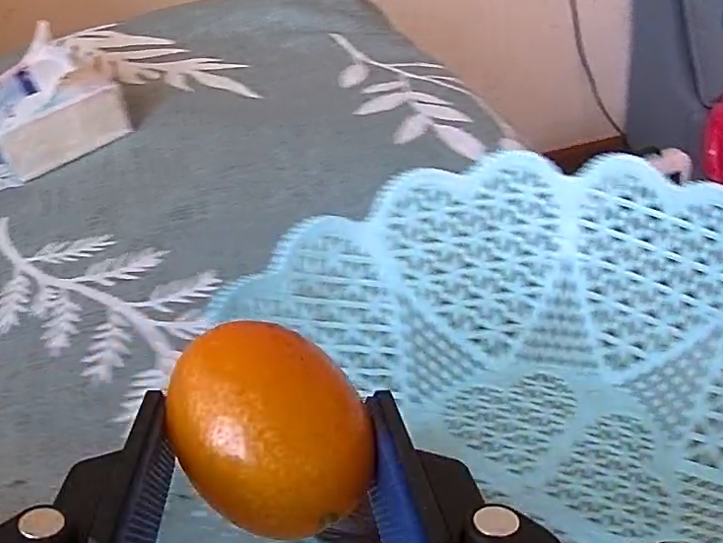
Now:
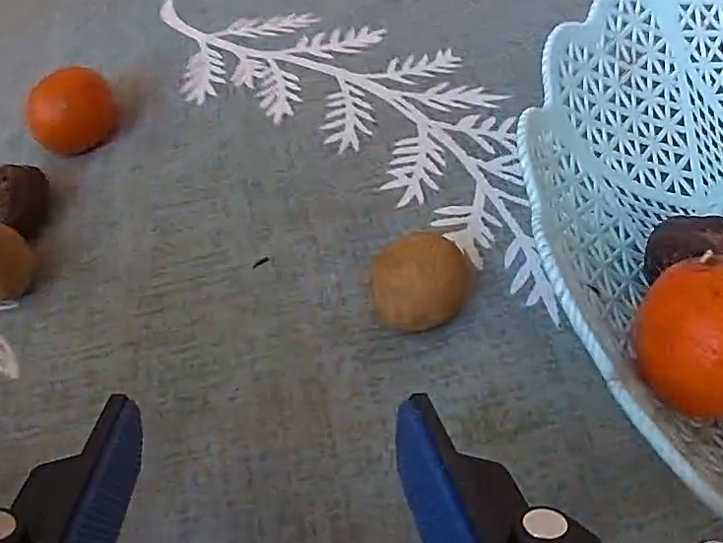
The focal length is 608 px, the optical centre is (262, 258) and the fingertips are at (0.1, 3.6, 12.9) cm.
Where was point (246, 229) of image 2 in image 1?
[12, 454]
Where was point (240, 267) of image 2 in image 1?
[3, 486]
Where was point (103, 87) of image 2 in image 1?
out of view
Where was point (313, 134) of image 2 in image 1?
[77, 367]
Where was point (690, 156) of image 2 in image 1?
[398, 376]
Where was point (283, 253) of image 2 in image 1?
[32, 477]
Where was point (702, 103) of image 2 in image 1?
[419, 320]
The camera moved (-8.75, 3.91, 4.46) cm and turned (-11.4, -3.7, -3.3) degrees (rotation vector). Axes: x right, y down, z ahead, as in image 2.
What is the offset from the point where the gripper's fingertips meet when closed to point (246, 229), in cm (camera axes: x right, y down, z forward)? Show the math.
Same point in image 1: (12, 454)
Lens distortion: too large to triangulate
Estimated depth ≈ 20.5 cm
Right of the camera = (x - centre x) * depth / focal length = (246 - 262) * 20.5 / 608 = -0.5 cm
Down from the camera = (y - centre y) * depth / focal length = (229 - 258) * 20.5 / 608 = -1.0 cm
Offset = (right, down, depth) - fingertips = (-0.5, -1.0, 20.5) - (0.1, 3.6, 12.9) = (-0.6, -4.6, 7.6) cm
Is that point where the fingertips would close? no
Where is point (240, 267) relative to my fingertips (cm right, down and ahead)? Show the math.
Same point in image 1: (3, 486)
Lens distortion: too large to triangulate
Estimated depth ≈ 19.5 cm
Right of the camera = (x - centre x) * depth / focal length = (240 - 262) * 19.5 / 608 = -0.7 cm
Down from the camera = (y - centre y) * depth / focal length = (267 - 258) * 19.5 / 608 = 0.3 cm
Offset = (right, down, depth) - fingertips = (-0.7, 0.3, 19.5) - (0.1, 3.6, 12.9) = (-0.8, -3.3, 6.6) cm
Is that point where the fingertips would close? no
